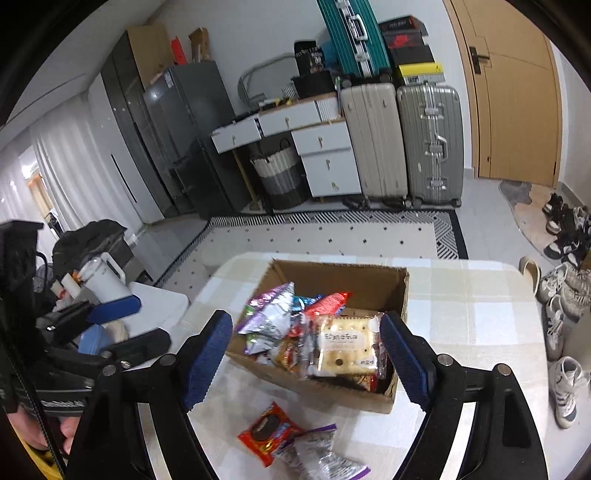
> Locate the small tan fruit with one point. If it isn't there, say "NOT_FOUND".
NOT_FOUND
